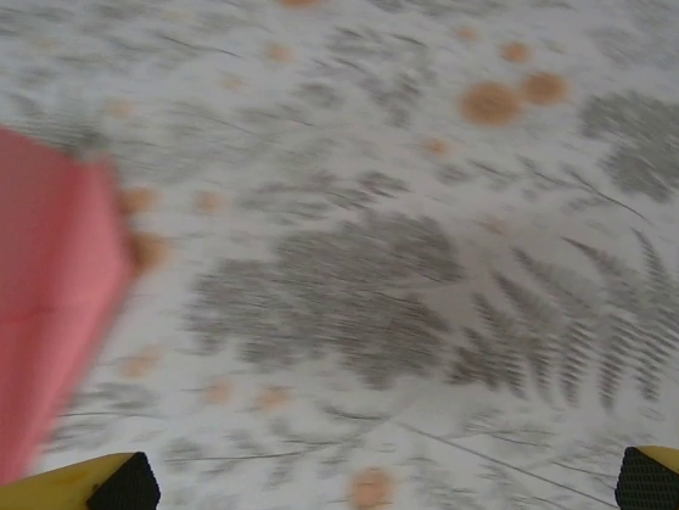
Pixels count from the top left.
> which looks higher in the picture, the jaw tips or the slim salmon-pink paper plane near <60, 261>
the slim salmon-pink paper plane near <60, 261>
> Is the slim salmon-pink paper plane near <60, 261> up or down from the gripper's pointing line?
down
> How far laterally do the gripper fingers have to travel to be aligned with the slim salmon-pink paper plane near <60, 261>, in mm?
left 182 millimeters
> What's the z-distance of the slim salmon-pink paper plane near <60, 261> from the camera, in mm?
266 millimeters
